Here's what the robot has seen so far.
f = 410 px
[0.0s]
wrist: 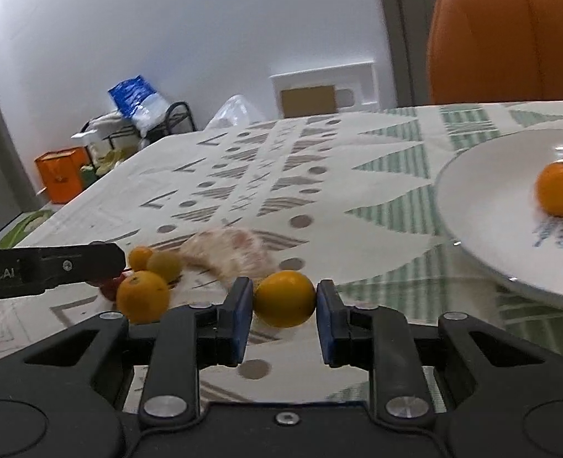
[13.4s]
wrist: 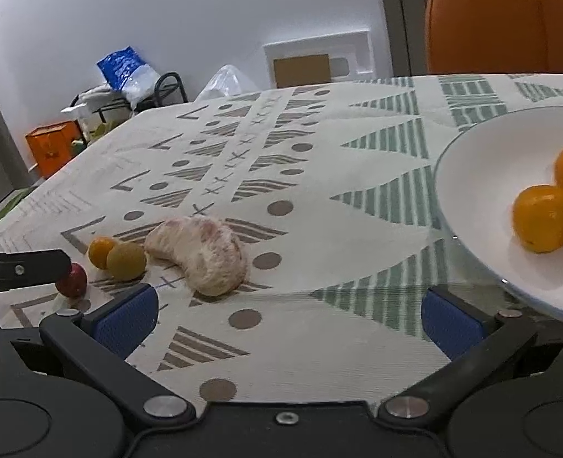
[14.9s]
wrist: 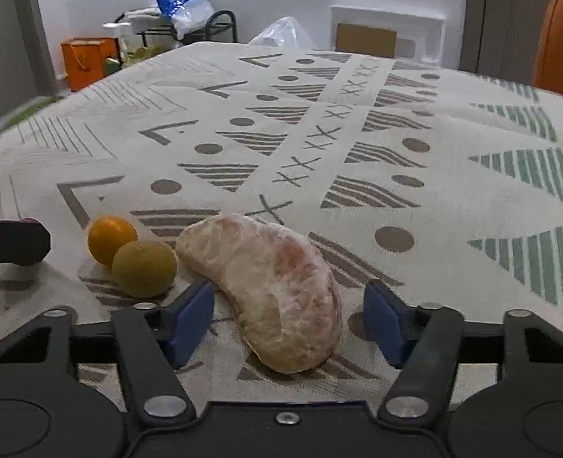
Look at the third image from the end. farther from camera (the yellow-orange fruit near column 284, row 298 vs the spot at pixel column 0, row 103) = the spot at pixel column 0, row 103
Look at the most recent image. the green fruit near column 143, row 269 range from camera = 0.168 meters
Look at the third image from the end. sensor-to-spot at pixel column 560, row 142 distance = 0.285 meters
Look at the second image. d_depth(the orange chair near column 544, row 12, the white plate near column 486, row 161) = 0.302 meters
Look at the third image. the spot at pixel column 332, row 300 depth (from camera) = 0.155 meters
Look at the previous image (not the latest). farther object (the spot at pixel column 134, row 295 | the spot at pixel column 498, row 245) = the spot at pixel column 498, row 245
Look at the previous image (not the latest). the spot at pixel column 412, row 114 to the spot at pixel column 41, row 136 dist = 2.512 meters
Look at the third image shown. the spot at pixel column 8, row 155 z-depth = 0.285 meters
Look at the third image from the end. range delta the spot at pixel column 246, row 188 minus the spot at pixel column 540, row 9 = -0.172 meters
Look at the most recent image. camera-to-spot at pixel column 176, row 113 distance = 0.315 meters
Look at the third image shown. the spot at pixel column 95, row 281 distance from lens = 0.186 meters
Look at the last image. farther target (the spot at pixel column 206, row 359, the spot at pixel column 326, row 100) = the spot at pixel column 326, row 100
